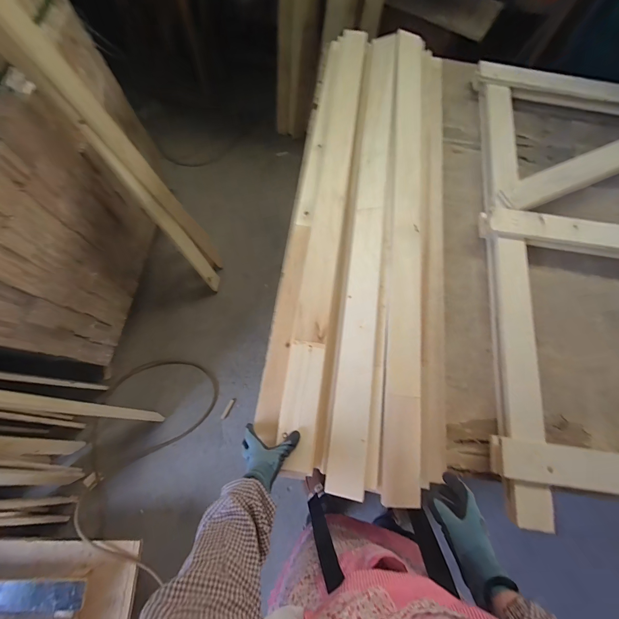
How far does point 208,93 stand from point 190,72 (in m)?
0.107

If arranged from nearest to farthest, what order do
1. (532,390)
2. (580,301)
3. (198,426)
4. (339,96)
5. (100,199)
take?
(532,390)
(580,301)
(339,96)
(100,199)
(198,426)

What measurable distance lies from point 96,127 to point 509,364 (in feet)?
3.780

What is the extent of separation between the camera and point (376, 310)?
2.052ft

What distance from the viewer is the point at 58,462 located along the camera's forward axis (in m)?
1.051

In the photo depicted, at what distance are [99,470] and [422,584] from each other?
1.244 metres

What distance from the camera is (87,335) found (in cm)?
100.9

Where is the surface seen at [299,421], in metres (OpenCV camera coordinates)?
(-0.020, 0.220, 0.570)

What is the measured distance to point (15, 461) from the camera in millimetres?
943

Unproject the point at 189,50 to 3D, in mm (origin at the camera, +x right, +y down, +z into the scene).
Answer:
(-558, -1207, 1348)

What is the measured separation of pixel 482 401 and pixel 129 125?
1524mm

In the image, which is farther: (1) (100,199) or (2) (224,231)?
(2) (224,231)

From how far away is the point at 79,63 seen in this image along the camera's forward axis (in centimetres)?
84.8

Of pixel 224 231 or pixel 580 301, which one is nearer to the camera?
pixel 580 301

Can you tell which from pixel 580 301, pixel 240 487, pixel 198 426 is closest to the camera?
pixel 240 487

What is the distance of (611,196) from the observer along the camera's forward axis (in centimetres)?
87.9

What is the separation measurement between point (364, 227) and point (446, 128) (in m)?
0.528

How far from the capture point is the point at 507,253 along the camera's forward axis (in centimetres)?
72.3

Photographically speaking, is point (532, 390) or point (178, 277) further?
point (178, 277)

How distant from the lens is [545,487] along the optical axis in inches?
21.87

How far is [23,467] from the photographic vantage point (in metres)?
0.962

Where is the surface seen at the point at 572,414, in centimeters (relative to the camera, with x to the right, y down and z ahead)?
(59.2, 23.8, 65.3)

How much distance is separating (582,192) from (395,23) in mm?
981
